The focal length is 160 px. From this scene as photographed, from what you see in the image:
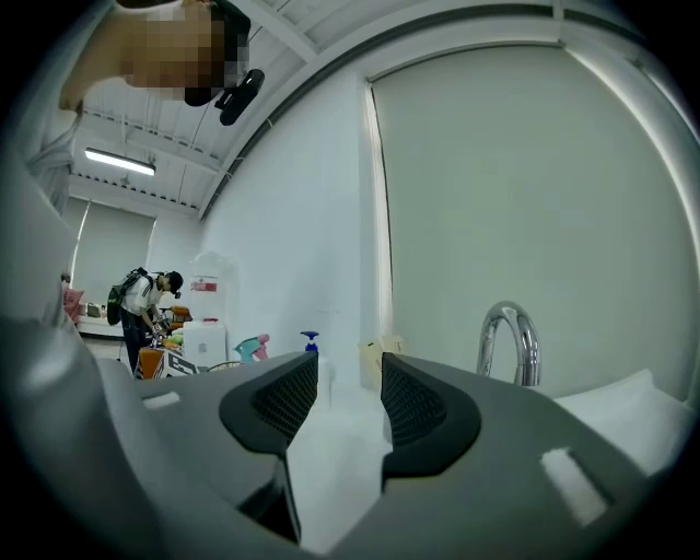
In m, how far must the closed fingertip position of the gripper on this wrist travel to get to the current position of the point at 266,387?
0.059

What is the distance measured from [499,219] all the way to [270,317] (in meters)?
0.873

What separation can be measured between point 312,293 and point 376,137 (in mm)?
744

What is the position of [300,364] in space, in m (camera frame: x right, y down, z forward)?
(-0.027, 0.048, 0.080)

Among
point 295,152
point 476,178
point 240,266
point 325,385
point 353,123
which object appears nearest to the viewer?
point 325,385

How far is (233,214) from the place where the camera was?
1.233m

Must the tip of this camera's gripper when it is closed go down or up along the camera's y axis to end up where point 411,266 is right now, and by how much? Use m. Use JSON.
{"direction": "up", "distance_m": 0.082}

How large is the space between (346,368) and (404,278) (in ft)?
1.025

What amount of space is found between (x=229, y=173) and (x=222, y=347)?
2.276 metres

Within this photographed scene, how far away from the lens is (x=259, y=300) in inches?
27.90

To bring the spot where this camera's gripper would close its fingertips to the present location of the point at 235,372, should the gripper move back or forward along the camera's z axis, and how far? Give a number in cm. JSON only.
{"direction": "back", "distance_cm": 4.7}

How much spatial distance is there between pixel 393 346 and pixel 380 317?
0.155 meters

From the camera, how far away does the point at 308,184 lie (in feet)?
2.023

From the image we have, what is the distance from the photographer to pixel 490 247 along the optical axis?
37.5 cm

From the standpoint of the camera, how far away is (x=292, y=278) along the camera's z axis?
58.2 cm

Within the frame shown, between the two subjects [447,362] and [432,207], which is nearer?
[447,362]

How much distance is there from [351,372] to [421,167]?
2.297 feet

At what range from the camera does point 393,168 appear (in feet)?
1.886

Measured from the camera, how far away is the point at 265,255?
734mm

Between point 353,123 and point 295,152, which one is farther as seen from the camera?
point 295,152

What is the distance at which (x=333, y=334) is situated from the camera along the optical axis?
44.3 centimetres

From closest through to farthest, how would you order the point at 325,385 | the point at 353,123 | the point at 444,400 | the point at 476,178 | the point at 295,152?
1. the point at 444,400
2. the point at 325,385
3. the point at 476,178
4. the point at 353,123
5. the point at 295,152

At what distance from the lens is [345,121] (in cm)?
56.6

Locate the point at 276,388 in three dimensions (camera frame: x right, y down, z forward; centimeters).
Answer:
(-3.3, 5.0, 6.1)

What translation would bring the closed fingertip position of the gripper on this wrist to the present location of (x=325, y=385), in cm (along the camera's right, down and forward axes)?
(-5.5, 21.2, 24.6)

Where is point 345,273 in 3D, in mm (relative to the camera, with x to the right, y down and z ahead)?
(-17, -4, 448)

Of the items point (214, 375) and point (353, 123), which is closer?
point (214, 375)
